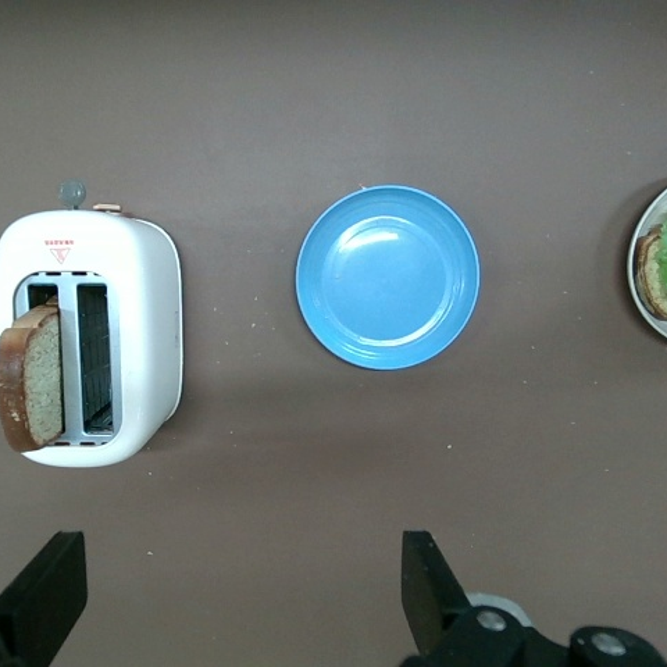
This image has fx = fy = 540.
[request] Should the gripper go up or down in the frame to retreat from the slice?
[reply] down
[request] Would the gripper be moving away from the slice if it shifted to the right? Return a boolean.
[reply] True
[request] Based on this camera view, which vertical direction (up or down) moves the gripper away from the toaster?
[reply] down
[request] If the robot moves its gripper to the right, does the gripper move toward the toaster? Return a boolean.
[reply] False
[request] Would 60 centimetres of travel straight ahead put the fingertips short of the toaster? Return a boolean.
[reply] False
